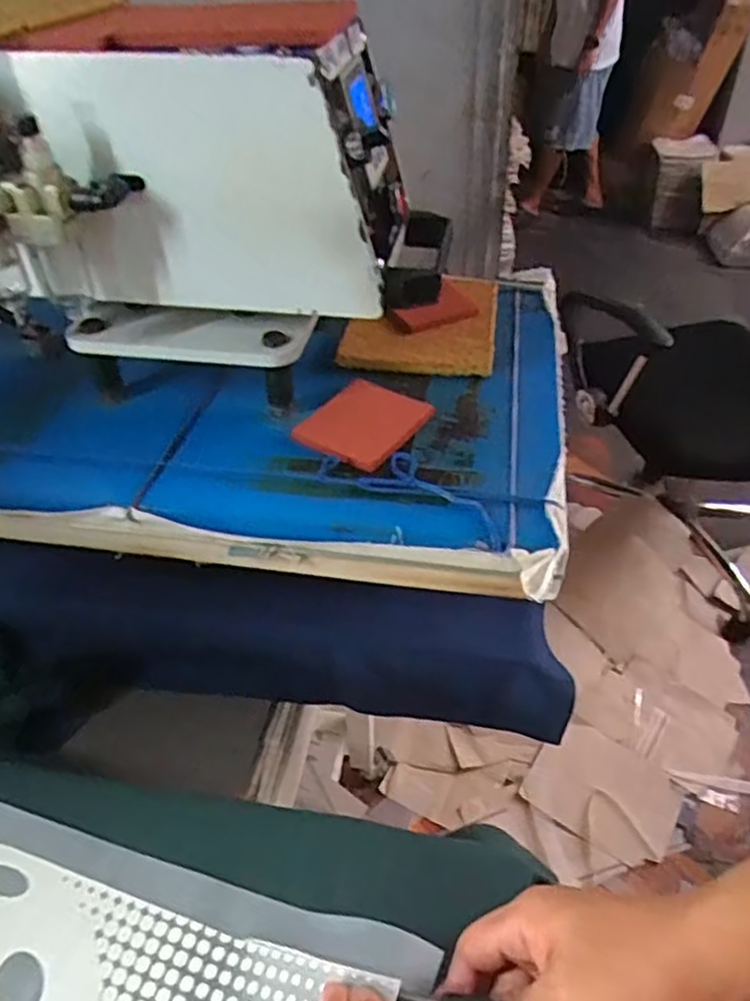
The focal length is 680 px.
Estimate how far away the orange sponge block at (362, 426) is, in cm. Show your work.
Edges: (291, 437), (433, 408)
Physical span ≈ 11.3 cm
Span in pixels = √((433 − 291)² + (437 − 408)²) = 145 px
Depth = focal length × physical span ÷ span in pixels = 680 × 11.3 ÷ 145 = 53.0 cm
